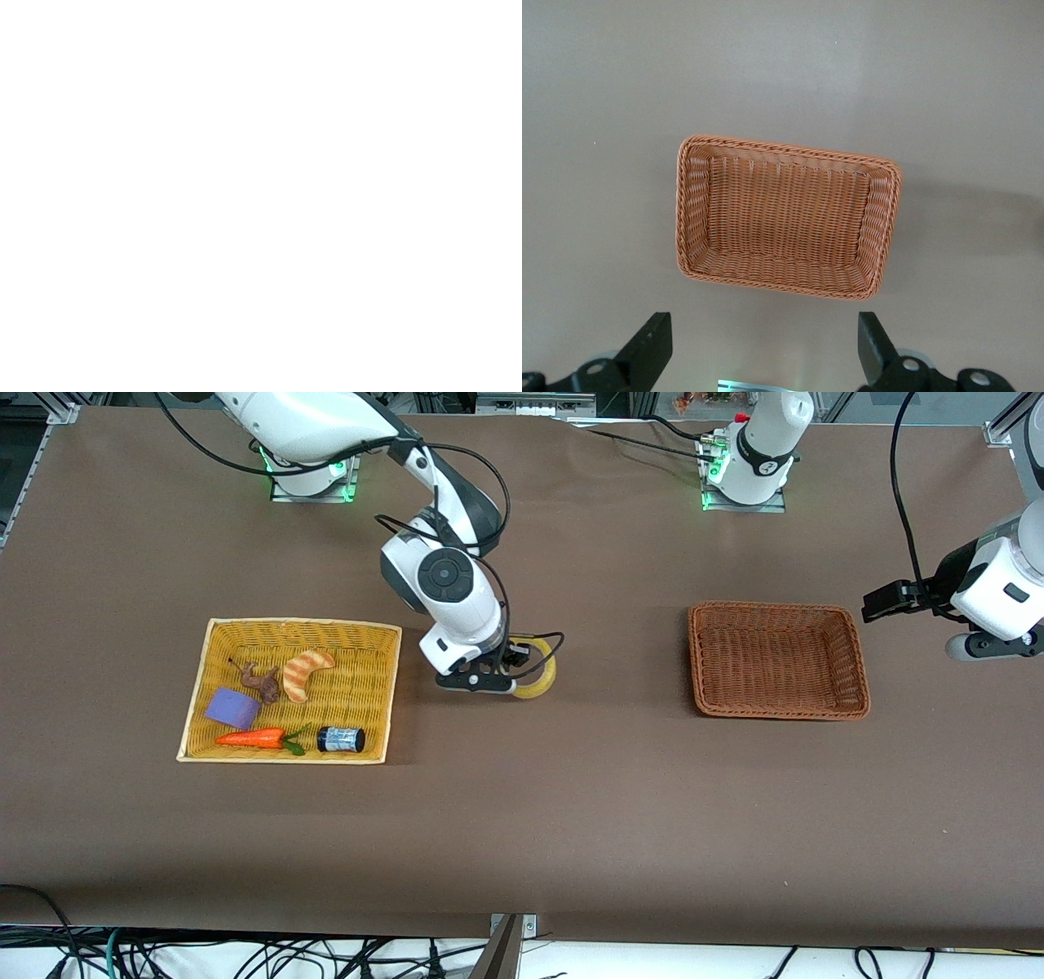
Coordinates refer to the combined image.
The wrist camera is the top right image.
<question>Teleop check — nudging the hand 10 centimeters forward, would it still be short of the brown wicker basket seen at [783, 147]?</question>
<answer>yes</answer>
